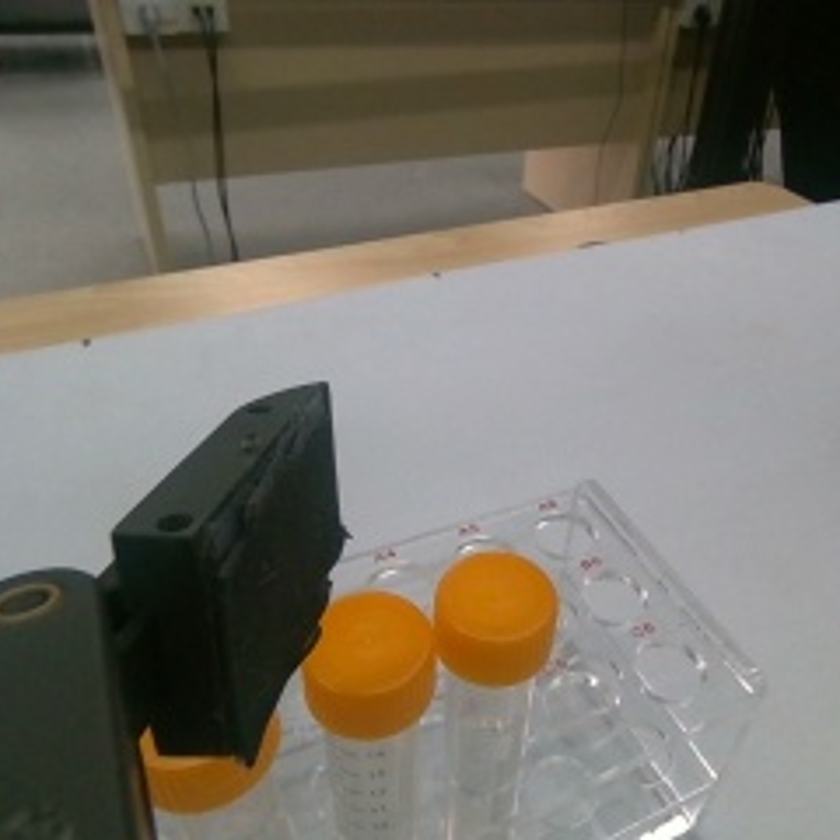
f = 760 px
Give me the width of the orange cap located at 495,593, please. My estimate is 19 millimeters.
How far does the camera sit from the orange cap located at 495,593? That's 128 millimeters.
